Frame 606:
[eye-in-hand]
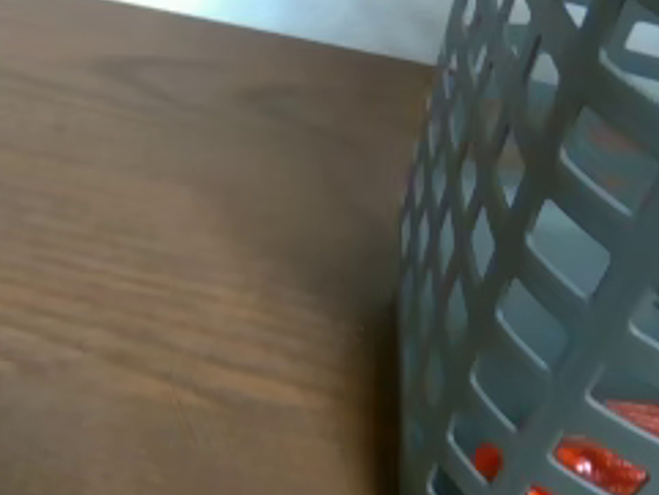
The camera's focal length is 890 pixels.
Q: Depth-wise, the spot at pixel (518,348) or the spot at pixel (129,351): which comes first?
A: The spot at pixel (518,348) is in front.
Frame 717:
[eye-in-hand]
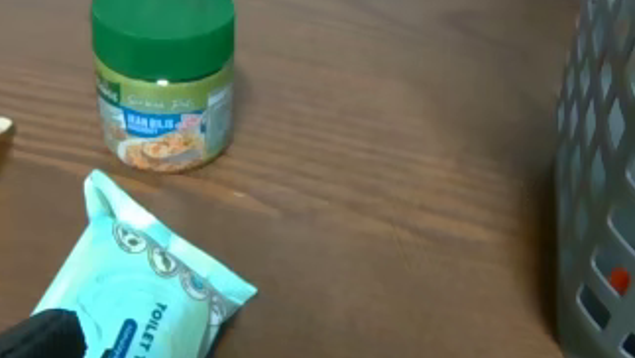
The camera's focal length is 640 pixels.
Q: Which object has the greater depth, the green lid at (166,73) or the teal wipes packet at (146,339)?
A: I think the green lid.
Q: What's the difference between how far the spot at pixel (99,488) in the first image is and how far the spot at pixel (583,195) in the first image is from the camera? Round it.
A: It's 0.08 m deeper.
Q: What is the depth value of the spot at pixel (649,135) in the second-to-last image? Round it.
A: Looks like 0.19 m.
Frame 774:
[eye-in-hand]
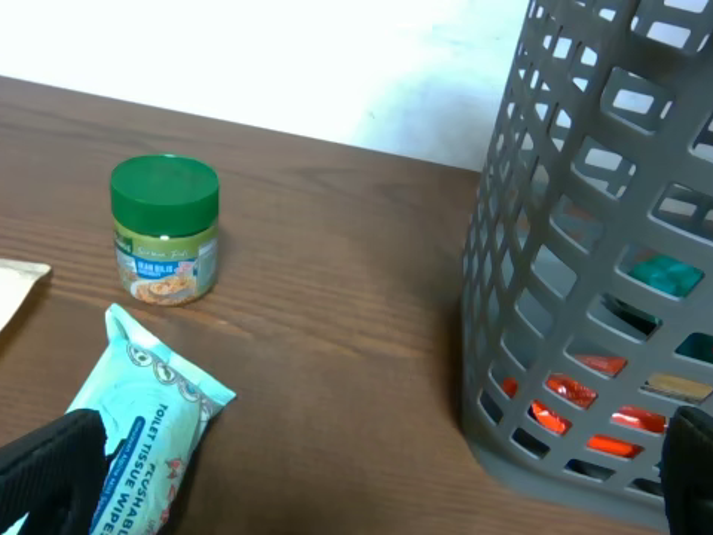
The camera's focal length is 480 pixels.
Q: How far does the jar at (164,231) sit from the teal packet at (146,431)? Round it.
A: That's roughly 0.13 m.
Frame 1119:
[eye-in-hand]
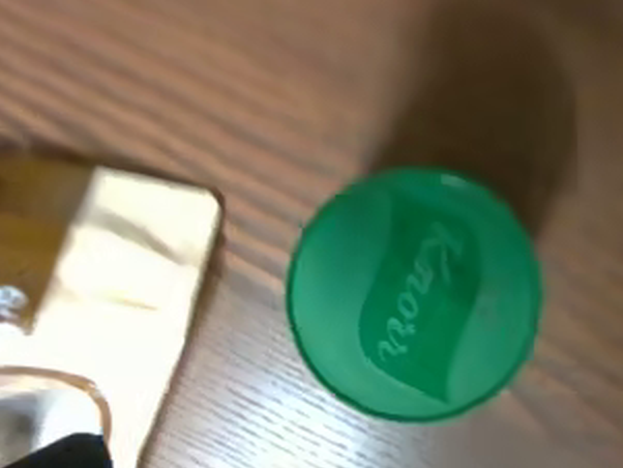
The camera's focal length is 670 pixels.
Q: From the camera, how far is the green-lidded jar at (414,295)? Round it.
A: Depth: 0.17 m.
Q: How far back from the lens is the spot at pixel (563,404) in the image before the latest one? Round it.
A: It's 0.22 m away.
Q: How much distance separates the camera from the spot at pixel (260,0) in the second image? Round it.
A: That's 0.50 m.
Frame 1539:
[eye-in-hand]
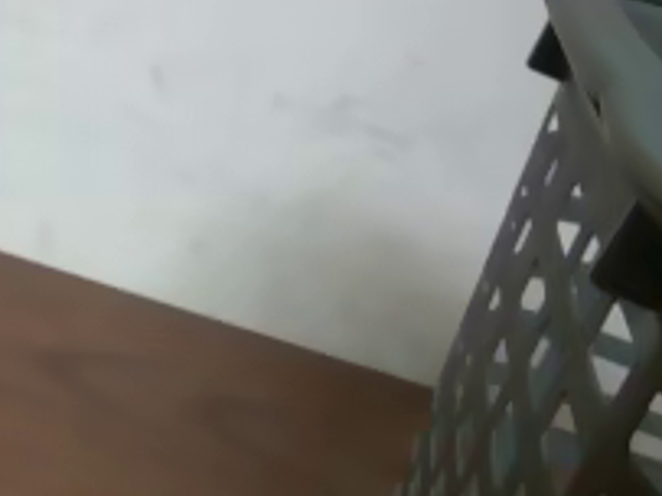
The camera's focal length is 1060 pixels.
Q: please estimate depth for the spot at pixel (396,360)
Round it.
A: Estimated at 0.68 m.
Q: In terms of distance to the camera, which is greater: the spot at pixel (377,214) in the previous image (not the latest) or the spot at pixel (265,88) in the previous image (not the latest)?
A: The spot at pixel (265,88) in the previous image (not the latest) is further away.
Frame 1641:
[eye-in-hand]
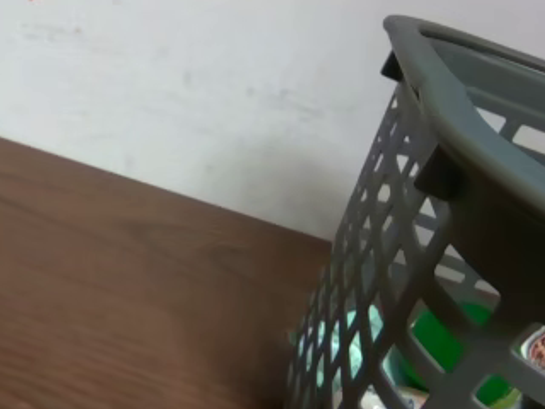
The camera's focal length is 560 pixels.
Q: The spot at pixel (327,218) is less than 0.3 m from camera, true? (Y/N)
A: N
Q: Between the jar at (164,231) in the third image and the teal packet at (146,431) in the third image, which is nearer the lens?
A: The teal packet, it seems.
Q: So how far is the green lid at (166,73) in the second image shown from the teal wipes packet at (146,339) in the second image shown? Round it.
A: Approximately 0.13 m.
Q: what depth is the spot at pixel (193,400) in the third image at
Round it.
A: Approximately 0.24 m.
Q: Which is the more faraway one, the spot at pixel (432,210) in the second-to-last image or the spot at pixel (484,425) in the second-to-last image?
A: The spot at pixel (432,210) in the second-to-last image, by depth.
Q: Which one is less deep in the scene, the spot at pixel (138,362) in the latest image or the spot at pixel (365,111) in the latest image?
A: The spot at pixel (138,362) in the latest image, it seems.
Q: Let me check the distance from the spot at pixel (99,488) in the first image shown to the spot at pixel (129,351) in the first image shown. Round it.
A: Best guess: 0.07 m.
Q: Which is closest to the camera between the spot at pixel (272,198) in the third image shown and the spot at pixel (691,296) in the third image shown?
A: The spot at pixel (691,296) in the third image shown is nearer.
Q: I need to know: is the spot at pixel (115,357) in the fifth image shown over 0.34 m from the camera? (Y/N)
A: Y
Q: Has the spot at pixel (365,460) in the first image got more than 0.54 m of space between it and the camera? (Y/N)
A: N
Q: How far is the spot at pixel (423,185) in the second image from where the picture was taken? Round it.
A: Its depth is about 0.36 m.
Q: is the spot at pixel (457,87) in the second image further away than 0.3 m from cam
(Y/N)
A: Y
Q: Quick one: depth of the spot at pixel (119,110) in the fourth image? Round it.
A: 0.27 m or so.
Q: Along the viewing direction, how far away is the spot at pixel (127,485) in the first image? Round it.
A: Looks like 0.29 m.
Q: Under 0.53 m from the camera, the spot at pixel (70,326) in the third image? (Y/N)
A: Y
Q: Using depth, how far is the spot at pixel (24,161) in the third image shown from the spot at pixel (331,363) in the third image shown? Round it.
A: It's about 0.35 m.
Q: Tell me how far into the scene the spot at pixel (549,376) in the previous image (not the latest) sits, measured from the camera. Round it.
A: Maybe 0.26 m.
